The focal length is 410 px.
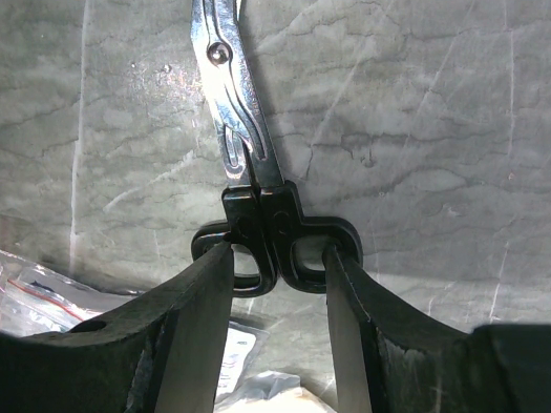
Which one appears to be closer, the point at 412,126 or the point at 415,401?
the point at 415,401

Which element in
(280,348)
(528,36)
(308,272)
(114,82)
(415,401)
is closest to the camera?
(415,401)

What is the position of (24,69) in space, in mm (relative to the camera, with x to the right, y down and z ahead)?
(-79, -43, 132)

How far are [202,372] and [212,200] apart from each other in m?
0.061

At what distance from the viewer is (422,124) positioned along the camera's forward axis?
0.388 ft

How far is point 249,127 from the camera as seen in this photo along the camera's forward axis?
12.7 cm

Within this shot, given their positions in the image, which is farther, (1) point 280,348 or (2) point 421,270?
(1) point 280,348

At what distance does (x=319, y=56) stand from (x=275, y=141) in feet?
0.097

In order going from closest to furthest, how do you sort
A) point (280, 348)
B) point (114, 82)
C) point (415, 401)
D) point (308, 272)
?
point (415, 401) → point (114, 82) → point (308, 272) → point (280, 348)

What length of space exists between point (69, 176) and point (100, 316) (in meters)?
0.086

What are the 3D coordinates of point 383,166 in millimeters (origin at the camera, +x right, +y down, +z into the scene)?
(34, -12, 128)

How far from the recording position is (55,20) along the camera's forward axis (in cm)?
12.1

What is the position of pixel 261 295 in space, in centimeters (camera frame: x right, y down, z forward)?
(-0.5, 3.6, 16.8)

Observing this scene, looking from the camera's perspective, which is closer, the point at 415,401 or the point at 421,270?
the point at 415,401

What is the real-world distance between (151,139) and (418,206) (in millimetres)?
90

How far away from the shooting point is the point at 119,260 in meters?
0.171

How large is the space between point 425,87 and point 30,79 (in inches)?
4.80

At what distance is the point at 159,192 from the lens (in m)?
0.149

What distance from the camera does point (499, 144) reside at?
11.7cm

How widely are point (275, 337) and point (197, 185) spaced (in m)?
0.079

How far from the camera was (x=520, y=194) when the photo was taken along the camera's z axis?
0.125m

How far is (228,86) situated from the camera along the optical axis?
0.121 m

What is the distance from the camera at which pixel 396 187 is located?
13.1cm
